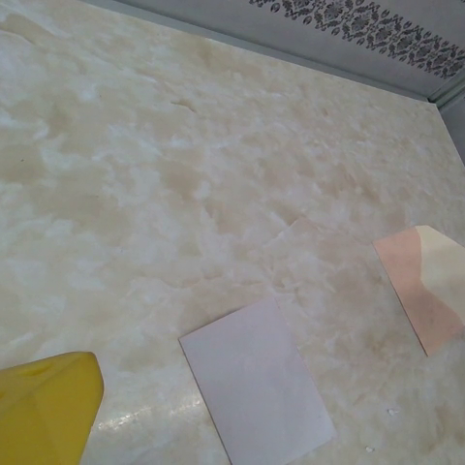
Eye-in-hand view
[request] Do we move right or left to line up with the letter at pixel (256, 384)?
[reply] left
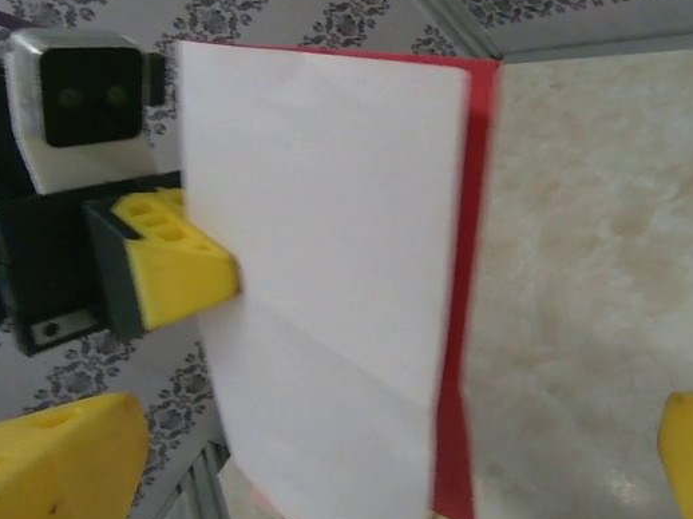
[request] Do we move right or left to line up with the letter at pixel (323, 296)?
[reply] left
